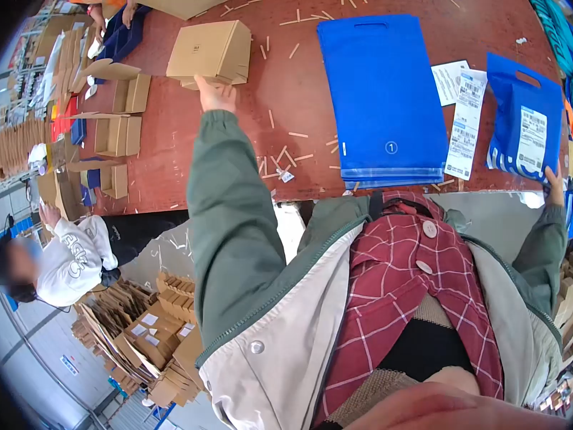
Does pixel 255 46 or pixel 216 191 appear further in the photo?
pixel 255 46

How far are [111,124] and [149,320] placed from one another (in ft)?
8.483

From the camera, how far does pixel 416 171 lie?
0.449 metres

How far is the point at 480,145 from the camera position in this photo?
366 mm

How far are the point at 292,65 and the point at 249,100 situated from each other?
0.478ft

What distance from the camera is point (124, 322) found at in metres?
2.229

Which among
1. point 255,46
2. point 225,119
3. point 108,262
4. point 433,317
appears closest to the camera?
point 433,317

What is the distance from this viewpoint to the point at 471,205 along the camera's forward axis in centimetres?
107.4

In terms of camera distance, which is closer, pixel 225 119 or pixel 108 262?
pixel 225 119

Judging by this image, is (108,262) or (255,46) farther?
(108,262)

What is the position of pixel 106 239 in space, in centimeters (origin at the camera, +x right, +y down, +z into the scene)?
(-85.8, 11.4, 77.3)

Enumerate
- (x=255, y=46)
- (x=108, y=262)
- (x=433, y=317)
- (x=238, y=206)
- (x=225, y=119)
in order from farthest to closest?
(x=108, y=262) → (x=255, y=46) → (x=225, y=119) → (x=238, y=206) → (x=433, y=317)

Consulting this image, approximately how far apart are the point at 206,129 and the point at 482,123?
625mm

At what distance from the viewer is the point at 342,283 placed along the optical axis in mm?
192

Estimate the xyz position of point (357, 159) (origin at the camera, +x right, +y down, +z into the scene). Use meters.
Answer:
(0.165, -0.129, 0.480)

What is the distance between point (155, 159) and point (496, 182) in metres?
1.109

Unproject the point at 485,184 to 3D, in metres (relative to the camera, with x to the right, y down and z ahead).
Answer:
(0.515, -0.079, 0.393)

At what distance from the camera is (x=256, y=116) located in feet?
1.741

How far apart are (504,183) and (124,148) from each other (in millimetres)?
1270

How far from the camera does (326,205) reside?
0.490 m

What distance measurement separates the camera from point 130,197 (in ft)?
2.760

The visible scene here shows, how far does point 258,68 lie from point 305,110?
0.608ft

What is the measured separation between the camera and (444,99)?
369 mm
